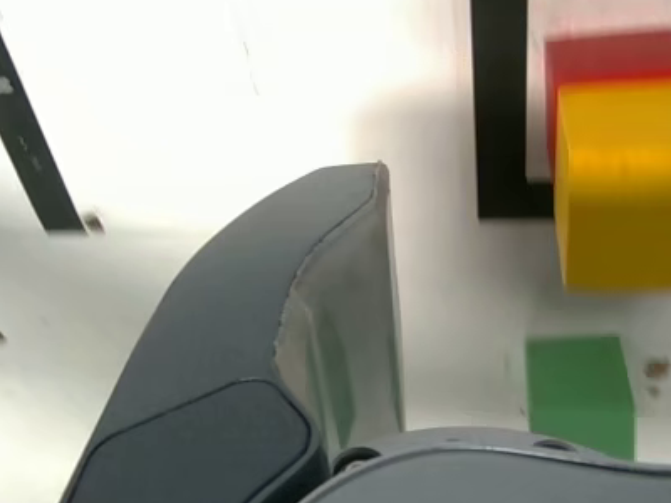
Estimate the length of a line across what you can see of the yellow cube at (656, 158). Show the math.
Physical span: about 5.5 cm
Edge pixels: (656, 81), (656, 289)
Span in the image = 289 - 81 = 208 px
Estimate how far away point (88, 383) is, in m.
0.341
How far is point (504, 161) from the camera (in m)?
0.238
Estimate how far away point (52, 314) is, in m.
0.316
